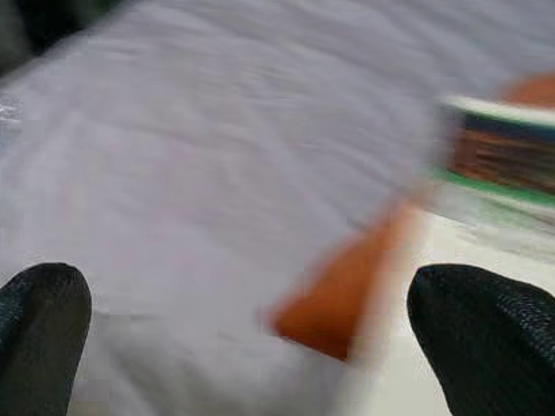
The estimated depth of pixel (x=184, y=366) from the camera is 43.7 centimeters.
Relative to the camera, pixel (x=524, y=187) sits at a depth of 32.8 centimeters.
Relative to the camera, the book at (x=542, y=169) sits at a depth of 34.0 centimeters.
Looking at pixel (x=312, y=157) and pixel (x=242, y=114), what sits nearer the lens is pixel (x=312, y=157).
Relative to the camera, pixel (x=146, y=250) sits at a depth of 52.7 centimeters.
